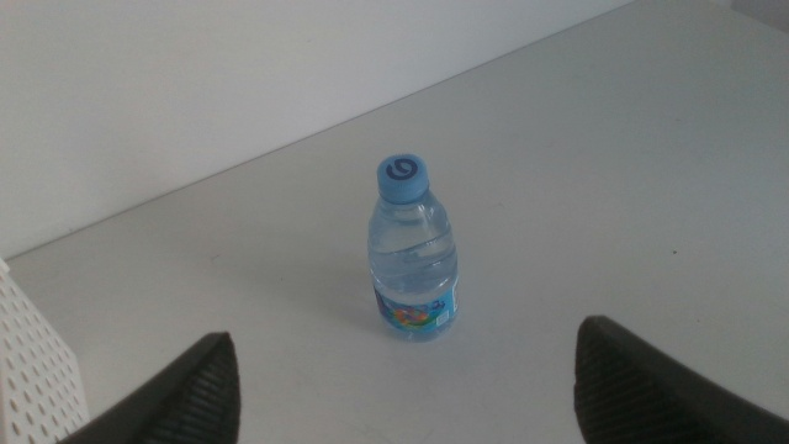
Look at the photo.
Query: Pushing it away from the image centre, which direction does the white perforated plastic basket at <42, 407> go: left or right?
Result: Left.
Query: Should a rope on the white perforated plastic basket at <42, 407> be pulled rightwards to centre it in the frame?
Result: Yes.
